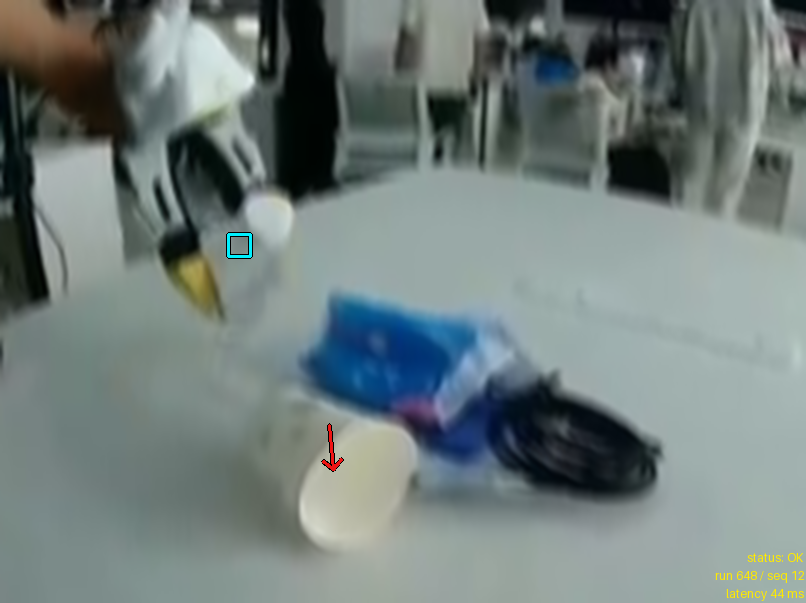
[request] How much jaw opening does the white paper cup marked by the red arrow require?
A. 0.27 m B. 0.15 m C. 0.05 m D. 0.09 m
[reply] D.
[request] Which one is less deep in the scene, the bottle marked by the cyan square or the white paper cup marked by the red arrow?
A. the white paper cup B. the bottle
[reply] A.
